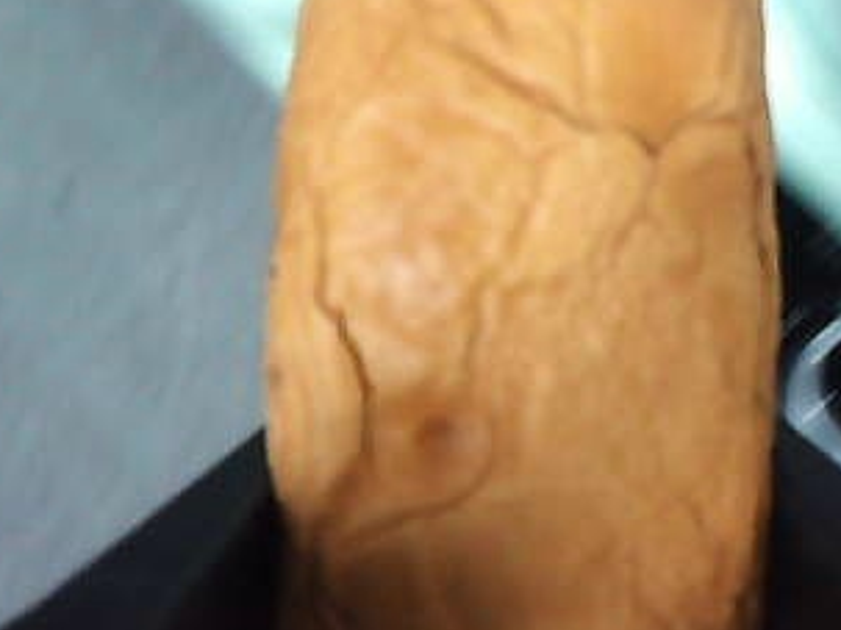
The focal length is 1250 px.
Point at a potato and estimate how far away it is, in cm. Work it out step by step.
Pixel: (520, 303)
Edges: (267, 316), (778, 316)
Apparent size = 778 − 267 = 511 px
Real size ≈ 4.4 cm
Depth = focal length × real size / apparent size = 1250 × 4.4 / 511 = 10.8 cm
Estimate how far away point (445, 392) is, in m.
0.100
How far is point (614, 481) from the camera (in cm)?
10.0
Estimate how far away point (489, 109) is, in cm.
10.6
